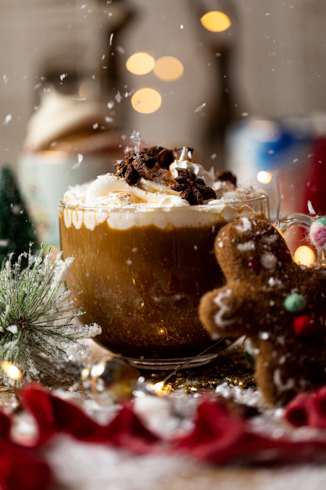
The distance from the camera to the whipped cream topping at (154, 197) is 0.352 metres.
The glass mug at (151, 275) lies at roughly 0.339 metres from the camera.
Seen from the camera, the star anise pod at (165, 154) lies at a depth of 0.380 metres.
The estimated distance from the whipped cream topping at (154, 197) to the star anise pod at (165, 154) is 0.036 metres.
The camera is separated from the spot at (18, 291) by 0.355 metres.
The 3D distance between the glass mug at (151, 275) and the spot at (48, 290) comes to 0.053 metres.
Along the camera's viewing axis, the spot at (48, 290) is 0.360 metres out.
